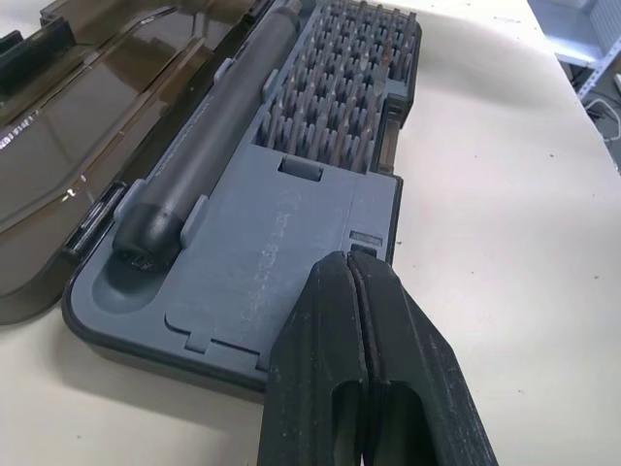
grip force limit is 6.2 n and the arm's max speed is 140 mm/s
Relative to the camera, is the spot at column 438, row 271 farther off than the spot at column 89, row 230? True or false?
True
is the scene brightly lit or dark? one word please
bright
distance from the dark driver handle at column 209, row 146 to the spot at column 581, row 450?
Approx. 13.2 cm
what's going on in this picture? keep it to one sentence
a black gripper is touching an open screwdriver kit with a dark driver handle and rows of small bits, sitting on a white table.
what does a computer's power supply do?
it converts mains electricity into the lower voltages the computer's parts need.
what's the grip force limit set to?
6.2 n
